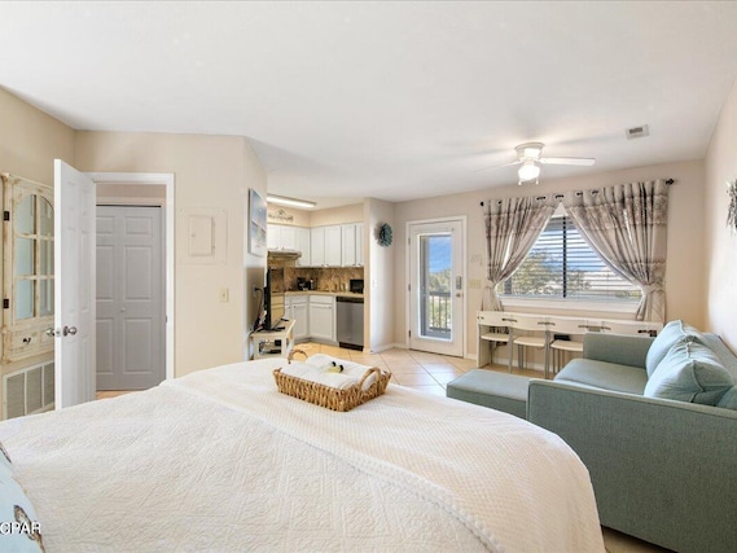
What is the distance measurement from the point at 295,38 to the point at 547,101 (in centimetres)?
176

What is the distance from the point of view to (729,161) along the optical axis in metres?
2.60

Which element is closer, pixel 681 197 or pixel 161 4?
pixel 161 4

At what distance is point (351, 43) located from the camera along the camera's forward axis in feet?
6.39

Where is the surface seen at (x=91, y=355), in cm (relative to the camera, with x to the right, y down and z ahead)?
(-240, 68, 317)

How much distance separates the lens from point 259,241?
394 centimetres

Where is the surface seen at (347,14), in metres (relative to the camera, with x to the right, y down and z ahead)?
(-0.10, -1.22, 1.73)

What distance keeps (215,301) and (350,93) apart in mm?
2033

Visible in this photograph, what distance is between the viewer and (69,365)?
2685 mm

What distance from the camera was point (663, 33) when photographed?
1897mm

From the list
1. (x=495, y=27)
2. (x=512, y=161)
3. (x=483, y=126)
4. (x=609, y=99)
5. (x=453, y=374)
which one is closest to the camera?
(x=495, y=27)

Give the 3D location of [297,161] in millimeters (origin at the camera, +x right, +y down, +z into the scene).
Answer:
(-764, -1230, 3962)

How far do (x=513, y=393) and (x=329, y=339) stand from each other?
4.44 m

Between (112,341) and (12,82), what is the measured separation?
2517 millimetres

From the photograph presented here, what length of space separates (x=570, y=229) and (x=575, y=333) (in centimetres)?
133

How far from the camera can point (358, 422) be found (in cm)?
129

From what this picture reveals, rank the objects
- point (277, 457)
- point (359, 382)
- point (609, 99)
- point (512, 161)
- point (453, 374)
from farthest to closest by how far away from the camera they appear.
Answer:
point (453, 374) → point (512, 161) → point (609, 99) → point (359, 382) → point (277, 457)

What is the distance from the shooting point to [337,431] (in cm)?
120

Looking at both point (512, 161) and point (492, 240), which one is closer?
point (512, 161)

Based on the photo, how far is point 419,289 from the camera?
616 centimetres

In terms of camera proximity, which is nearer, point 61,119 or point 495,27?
point 495,27

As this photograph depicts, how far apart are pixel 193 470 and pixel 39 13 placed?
7.15 feet

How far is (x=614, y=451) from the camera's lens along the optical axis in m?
1.90
